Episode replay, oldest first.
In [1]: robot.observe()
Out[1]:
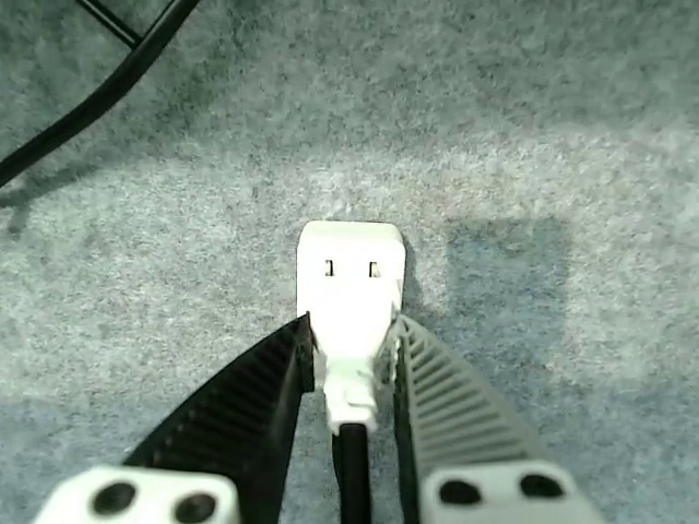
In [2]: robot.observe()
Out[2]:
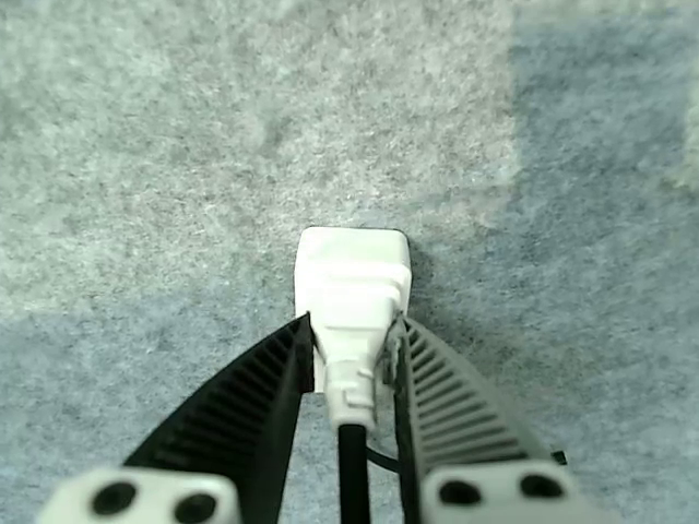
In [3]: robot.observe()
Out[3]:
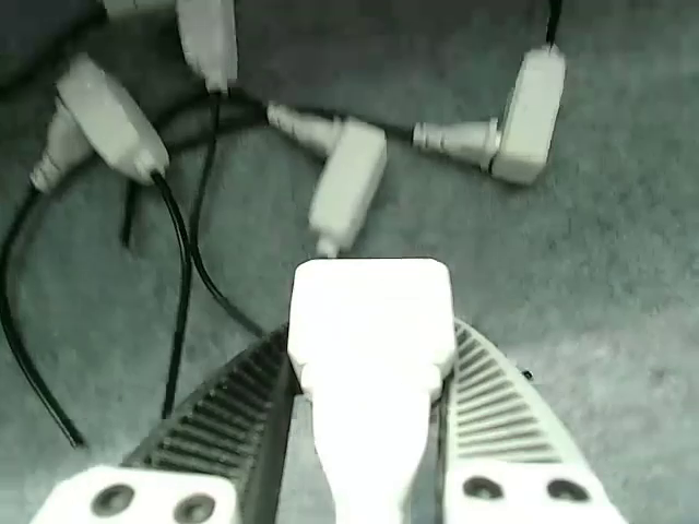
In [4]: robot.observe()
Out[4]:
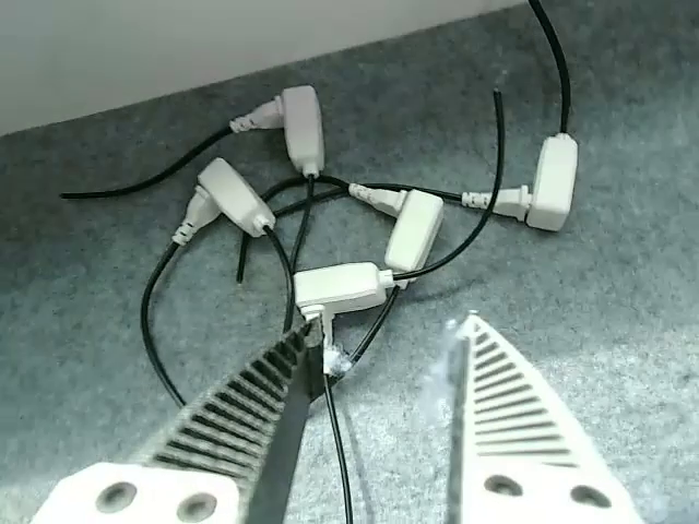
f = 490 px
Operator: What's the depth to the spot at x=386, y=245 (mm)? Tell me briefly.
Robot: It's 310 millimeters away.
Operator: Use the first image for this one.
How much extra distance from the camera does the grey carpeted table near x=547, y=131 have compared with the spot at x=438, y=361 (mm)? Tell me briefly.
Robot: Something like 28 millimeters.
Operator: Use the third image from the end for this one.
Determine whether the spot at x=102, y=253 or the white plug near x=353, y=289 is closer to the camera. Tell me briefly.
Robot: The white plug near x=353, y=289 is nearer the lens.
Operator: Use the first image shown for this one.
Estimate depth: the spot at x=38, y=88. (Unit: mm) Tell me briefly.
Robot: It's 135 millimeters away.
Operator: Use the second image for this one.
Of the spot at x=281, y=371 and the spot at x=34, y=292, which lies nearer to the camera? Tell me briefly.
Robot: It looks like the spot at x=281, y=371 is nearer.
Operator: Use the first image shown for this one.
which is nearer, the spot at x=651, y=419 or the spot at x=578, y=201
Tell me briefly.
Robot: It's the spot at x=578, y=201.
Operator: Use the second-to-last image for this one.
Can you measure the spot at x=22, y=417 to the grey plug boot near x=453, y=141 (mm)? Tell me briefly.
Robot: About 246 millimeters apart.
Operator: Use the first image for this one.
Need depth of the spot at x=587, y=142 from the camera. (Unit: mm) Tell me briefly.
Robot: 140 millimeters or so.
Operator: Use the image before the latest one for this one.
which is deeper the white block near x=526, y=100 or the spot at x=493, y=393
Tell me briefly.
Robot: That would be the white block near x=526, y=100.
